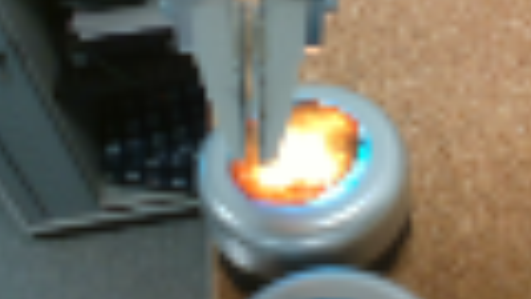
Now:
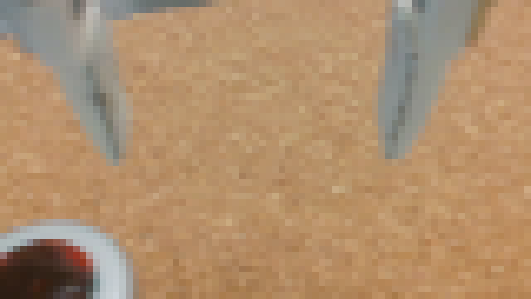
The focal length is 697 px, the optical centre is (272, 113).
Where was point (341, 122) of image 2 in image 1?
out of view
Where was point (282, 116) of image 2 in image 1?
out of view
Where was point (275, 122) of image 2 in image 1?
out of view
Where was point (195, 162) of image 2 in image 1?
[465, 46]
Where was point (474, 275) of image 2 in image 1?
out of view
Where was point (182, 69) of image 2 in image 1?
out of view
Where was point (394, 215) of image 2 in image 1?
out of view
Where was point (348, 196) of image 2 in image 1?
out of view
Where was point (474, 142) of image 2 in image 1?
out of view
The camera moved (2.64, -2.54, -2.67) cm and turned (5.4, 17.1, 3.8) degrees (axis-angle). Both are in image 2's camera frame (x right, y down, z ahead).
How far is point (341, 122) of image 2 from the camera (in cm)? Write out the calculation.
In image 1: out of view, so can't triangulate
Depth ≈ 35.5 cm
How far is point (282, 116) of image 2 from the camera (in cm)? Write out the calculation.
In image 1: out of view, so can't triangulate
Depth ≈ 35.9 cm
